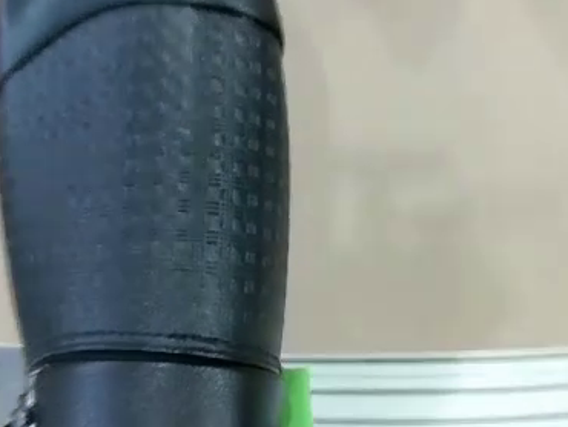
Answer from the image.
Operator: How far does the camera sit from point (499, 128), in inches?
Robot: 13.1 in.
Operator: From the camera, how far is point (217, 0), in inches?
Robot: 4.2 in.
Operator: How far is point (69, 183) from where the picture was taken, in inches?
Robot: 4.2 in.
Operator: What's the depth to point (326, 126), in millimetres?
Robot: 349 mm.
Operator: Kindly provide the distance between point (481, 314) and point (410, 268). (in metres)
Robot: 0.056 m.
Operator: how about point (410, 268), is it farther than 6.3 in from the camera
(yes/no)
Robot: Yes.
